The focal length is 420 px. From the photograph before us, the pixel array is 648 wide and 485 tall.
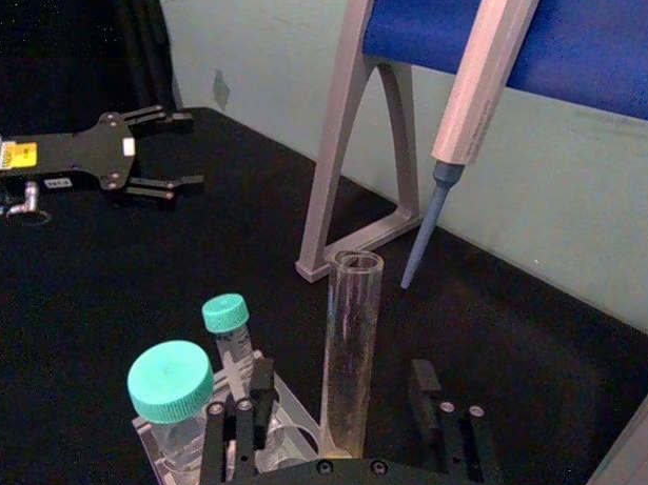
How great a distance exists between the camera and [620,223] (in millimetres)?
334

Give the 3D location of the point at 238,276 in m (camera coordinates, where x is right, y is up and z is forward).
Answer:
(-0.085, -0.034, 0.414)

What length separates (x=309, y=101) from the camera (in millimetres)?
589

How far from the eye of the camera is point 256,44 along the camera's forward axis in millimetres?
633

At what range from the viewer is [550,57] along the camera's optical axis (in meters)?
0.215

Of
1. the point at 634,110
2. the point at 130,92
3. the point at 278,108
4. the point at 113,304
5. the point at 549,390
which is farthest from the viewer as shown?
the point at 130,92

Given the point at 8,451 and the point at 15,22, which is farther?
the point at 15,22

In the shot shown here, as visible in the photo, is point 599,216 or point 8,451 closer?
point 8,451

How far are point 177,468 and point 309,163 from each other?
48.1cm

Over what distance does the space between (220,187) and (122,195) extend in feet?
0.784

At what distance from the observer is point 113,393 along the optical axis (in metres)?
0.304

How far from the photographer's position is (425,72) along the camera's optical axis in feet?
1.386

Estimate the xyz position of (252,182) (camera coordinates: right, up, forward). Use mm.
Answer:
(-98, 83, 571)

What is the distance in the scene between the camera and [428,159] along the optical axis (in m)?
0.460

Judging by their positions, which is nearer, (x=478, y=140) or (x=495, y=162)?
(x=478, y=140)

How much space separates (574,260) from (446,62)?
9.00 inches

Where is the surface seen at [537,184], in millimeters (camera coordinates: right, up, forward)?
(193, 52, 373)

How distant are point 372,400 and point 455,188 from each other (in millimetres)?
249

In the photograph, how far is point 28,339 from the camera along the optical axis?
13.70 inches

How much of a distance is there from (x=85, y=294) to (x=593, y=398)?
439mm

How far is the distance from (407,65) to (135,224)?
1.149 feet

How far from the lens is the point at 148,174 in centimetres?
60.1

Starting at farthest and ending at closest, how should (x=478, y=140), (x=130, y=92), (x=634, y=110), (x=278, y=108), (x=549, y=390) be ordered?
(x=130, y=92) → (x=278, y=108) → (x=549, y=390) → (x=478, y=140) → (x=634, y=110)
